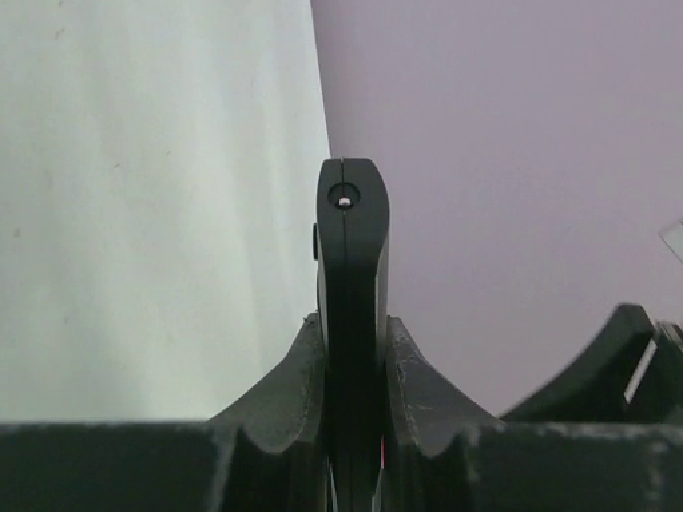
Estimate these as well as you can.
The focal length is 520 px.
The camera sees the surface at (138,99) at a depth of 28 cm.
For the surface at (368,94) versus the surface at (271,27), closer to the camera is the surface at (271,27).
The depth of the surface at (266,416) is 8 cm.
